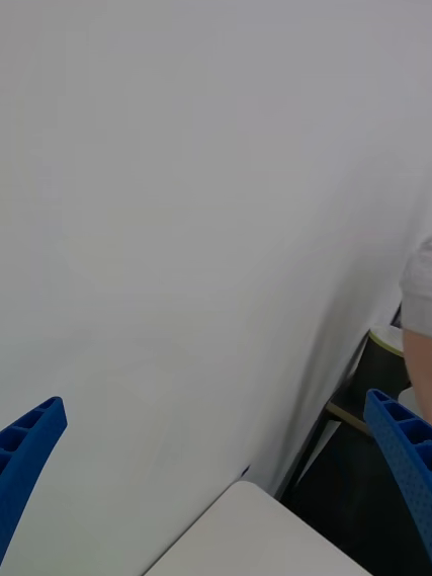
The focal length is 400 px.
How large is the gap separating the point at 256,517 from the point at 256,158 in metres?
0.61

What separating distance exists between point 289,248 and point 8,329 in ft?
1.11

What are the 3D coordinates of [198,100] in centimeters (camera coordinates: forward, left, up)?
(25.6, 1.1, 12.0)

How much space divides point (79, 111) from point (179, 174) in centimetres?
8.6

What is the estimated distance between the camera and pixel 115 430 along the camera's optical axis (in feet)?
1.09

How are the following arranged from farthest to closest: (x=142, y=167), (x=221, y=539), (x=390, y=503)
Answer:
(x=390, y=503) > (x=221, y=539) > (x=142, y=167)

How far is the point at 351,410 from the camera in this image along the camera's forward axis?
137.6 cm

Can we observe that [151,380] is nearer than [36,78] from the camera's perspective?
No

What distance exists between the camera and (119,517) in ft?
1.33

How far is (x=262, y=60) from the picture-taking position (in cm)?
29.1

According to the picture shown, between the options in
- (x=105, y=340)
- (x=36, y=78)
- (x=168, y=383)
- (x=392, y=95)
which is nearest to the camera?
(x=36, y=78)

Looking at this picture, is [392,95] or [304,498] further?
[304,498]

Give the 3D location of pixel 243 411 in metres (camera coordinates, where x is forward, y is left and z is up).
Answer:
(0.598, -0.041, -0.187)

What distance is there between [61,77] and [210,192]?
14.3cm

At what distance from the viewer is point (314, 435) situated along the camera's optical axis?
4.523ft

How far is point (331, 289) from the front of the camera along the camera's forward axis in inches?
28.03

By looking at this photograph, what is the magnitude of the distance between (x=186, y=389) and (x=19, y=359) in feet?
0.69

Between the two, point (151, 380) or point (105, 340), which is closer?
point (105, 340)

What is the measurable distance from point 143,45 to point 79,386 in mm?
213

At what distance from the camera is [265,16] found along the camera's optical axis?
274 mm

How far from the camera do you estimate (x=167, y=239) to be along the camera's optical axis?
0.943 feet

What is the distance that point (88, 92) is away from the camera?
195 millimetres

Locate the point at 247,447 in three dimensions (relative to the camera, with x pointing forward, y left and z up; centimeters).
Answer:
(71.4, -5.7, -29.0)
